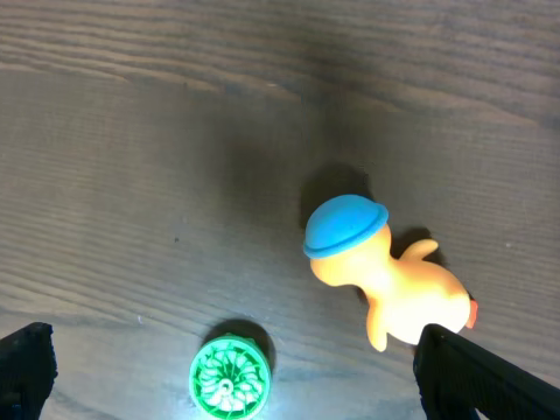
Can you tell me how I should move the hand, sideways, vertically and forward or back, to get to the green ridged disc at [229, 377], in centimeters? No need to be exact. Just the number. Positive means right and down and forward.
[0, 12, 9]
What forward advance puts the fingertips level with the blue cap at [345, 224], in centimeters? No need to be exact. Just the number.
12
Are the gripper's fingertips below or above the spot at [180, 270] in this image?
below
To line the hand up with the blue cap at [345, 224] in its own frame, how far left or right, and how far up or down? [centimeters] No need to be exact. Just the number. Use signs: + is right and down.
[7, 3]
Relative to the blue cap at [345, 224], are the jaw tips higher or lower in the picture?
lower
